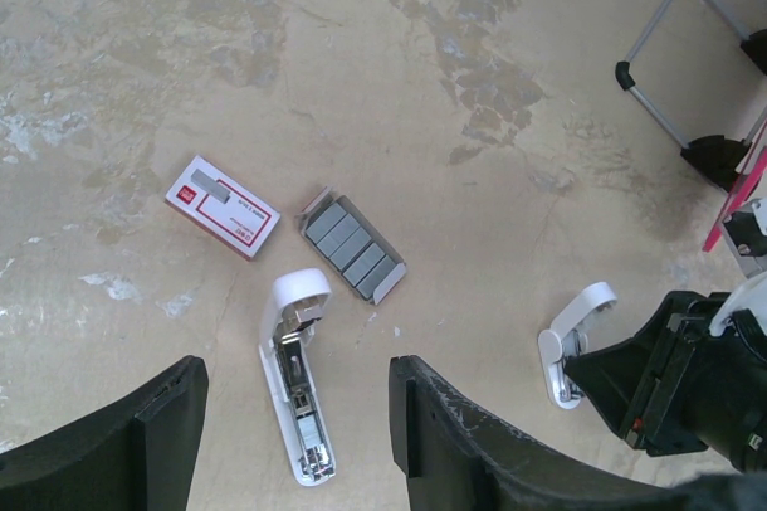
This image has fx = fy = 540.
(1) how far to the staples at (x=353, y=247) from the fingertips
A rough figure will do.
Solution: around 245 mm
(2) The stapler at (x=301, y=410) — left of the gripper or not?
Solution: yep
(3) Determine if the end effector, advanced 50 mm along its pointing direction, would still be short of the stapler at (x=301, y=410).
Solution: yep
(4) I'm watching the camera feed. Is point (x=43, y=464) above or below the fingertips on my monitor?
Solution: below
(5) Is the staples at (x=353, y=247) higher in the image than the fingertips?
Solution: yep
